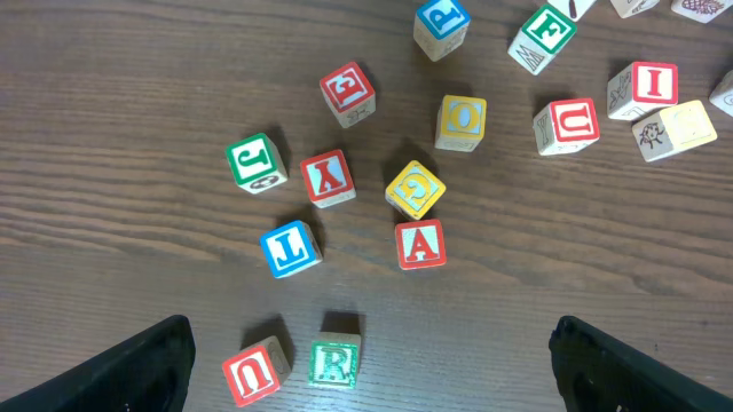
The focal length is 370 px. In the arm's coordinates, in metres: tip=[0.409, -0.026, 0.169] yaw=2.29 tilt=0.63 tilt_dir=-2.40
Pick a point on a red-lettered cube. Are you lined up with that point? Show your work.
Red-lettered cube: pixel (347, 89)
Spot straight below the gripper: (371, 296)
Gap right in the image ≈ -0.017 m
Gap up in the image ≈ 0.141 m
Image right, in the arm's axes = (cos(yaw), sin(yaw)) = (cos(2.29), sin(2.29)) = (-0.659, 0.752)
Image up, in the arm's axes = (-sin(yaw), cos(yaw)) = (-0.752, -0.659)
Move = gap right × image right + gap up × image up = -0.017 × (-0.659, 0.752) + 0.141 × (-0.752, -0.659) = (-0.095, -0.106) m
New position = tip + move = (0.409, -0.026) + (-0.095, -0.106) = (0.314, -0.132) m
Distance to move = √((-0.095)² + (-0.106)²) = 0.142 m
Lined up (within 0.02 m)? 0.142 ≥ 0.02, so no
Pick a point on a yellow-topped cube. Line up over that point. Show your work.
Yellow-topped cube: pixel (416, 189)
Spot straight below the gripper: (371, 296)
Gap right in the image ≈ 0.029 m
Gap up in the image ≈ 0.071 m
Image right, in the arm's axes = (cos(yaw), sin(yaw)) = (cos(2.29), sin(2.29)) = (-0.659, 0.752)
Image up, in the arm's axes = (-sin(yaw), cos(yaw)) = (-0.752, -0.659)
Move = gap right × image right + gap up × image up = 0.029 × (-0.659, 0.752) + 0.071 × (-0.752, -0.659) = (-0.073, -0.025) m
New position = tip + move = (0.409, -0.026) + (-0.073, -0.025) = (0.336, -0.051) m
Distance to move = √((-0.073)² + (-0.025)²) = 0.077 m
Already lined up (within 0.02 m)? 0.077 ≥ 0.02, so no
